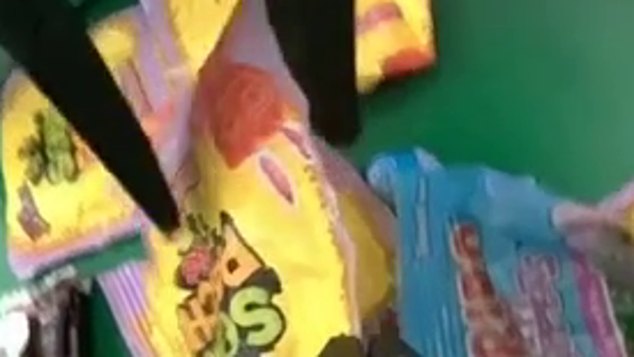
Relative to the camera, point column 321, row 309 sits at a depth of 12.3 centimeters.
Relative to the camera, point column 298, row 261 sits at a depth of 12.5 centimeters.
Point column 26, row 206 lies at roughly 23.5 centimeters from the camera.
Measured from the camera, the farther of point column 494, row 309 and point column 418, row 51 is point column 418, row 51.
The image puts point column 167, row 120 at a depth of 22.7 centimeters.
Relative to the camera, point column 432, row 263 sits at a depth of 15.7 centimeters.
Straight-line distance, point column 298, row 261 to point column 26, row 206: 14.2 centimeters.
